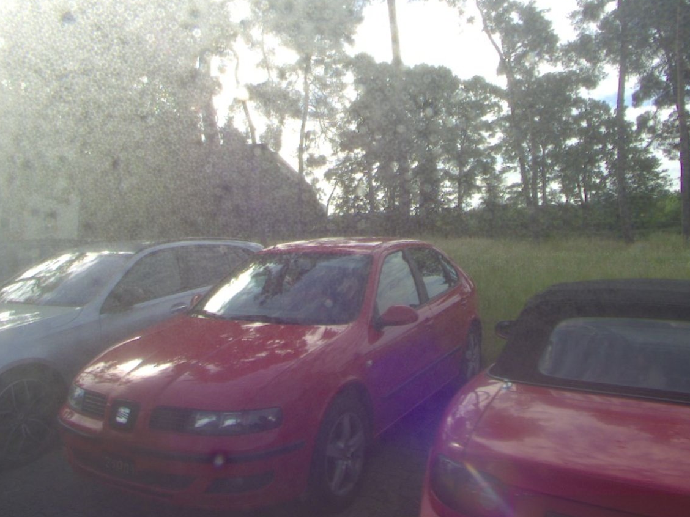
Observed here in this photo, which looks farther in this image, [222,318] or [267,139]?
[267,139]

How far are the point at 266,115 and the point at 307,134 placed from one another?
43.8 meters

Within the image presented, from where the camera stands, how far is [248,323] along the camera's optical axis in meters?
3.80

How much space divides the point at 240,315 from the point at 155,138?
25.7 feet

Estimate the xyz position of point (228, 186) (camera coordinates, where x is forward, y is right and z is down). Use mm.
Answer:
(16154, -3208, -1894)

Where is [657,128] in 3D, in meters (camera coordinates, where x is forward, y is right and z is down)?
(48.59, 24.41, -9.89)

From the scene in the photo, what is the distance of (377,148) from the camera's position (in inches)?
1950

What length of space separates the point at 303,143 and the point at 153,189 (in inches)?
1090

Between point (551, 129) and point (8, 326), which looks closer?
point (8, 326)

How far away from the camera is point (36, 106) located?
10741 mm

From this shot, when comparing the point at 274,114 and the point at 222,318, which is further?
the point at 274,114

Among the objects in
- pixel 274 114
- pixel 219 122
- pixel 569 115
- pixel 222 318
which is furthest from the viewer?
pixel 569 115

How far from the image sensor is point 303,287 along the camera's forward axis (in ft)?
17.5

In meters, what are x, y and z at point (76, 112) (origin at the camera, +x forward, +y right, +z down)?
(25.32, -11.75, -6.13)

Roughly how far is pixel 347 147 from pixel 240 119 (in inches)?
1801

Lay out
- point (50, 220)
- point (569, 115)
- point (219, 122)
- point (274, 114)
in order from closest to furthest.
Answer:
point (274, 114) < point (219, 122) < point (569, 115) < point (50, 220)

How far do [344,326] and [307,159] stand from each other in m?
54.2

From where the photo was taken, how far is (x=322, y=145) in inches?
2289

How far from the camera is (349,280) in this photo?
6.11m

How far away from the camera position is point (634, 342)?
3.50 meters

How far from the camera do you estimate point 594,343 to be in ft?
12.4

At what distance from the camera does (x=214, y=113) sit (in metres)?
13.0

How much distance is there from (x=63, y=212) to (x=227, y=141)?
56613mm
